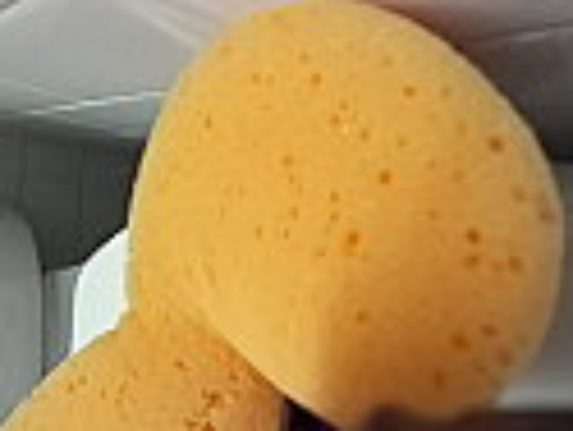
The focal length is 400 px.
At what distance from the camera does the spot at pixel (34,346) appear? about 371 millimetres
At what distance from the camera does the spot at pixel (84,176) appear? about 562 millimetres
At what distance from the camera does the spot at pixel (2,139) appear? about 474 millimetres
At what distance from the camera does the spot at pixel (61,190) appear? about 538 millimetres
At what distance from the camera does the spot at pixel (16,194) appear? about 490 millimetres
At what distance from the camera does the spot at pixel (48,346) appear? about 382 millimetres
